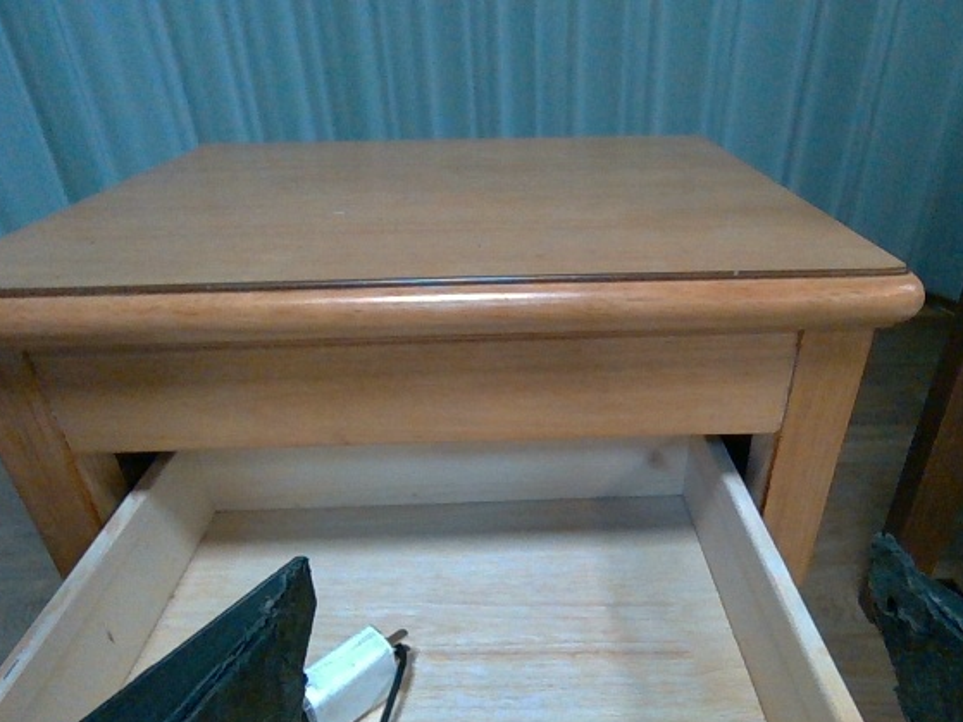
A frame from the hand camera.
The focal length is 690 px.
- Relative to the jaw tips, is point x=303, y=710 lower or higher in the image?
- Lower.
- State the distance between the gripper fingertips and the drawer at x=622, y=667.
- ~28.1 centimetres.
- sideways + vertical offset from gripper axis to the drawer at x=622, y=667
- Right 4.2 centimetres; down 22.0 centimetres.
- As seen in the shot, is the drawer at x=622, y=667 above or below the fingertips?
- Below.
